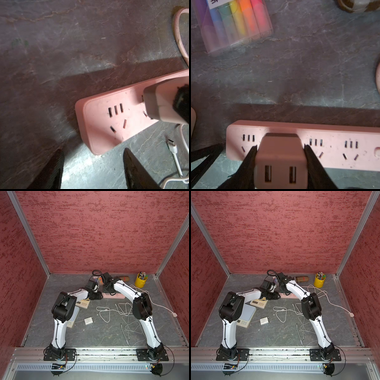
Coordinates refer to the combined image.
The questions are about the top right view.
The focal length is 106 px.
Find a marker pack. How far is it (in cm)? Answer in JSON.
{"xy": [234, 21], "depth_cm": 14.7}
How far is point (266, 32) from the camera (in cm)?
14.8
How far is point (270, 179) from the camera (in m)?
0.078
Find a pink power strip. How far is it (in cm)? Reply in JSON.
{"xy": [357, 147], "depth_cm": 12.8}
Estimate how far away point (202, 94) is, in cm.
16.5
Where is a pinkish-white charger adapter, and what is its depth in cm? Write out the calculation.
Pixel: (279, 156)
Edge pixels: (255, 161), (306, 161)
Span in the image = 306 − 255 = 51 px
Real span ≈ 3.8 cm
Distance = focal length × real span / span in the image = 106 × 3.8 / 51 = 7.9 cm
